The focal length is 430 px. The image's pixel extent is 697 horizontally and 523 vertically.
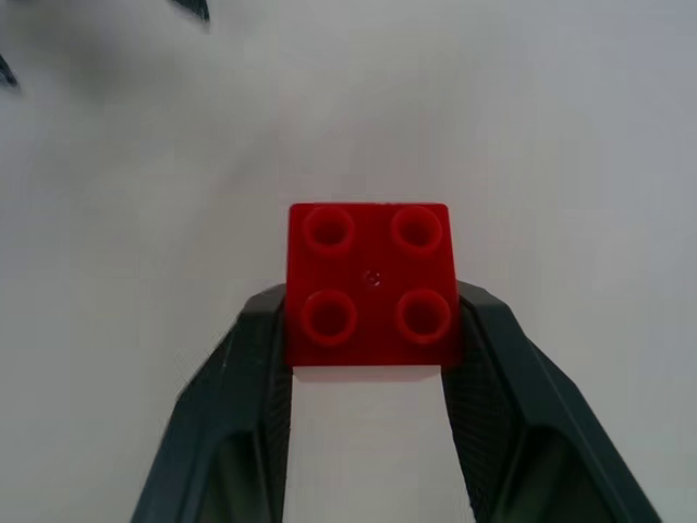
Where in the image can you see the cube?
(370, 283)

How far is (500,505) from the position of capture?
0.065 m

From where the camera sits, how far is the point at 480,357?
0.067m

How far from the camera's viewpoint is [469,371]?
72 mm

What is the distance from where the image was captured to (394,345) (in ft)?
0.248

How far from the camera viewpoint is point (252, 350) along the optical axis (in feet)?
0.217

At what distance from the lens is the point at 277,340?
6.9cm

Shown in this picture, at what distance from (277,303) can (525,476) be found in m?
0.048

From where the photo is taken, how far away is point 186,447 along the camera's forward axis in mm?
57

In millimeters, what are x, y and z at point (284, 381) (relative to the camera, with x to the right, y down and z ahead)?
(-10, 21, 73)

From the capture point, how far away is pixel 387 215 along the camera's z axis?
0.084 metres

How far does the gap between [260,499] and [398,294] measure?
1.57 inches

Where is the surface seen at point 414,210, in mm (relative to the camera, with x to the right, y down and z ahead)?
(14, -10, 83)

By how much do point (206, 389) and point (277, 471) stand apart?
0.018m

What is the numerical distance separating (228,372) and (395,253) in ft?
0.121
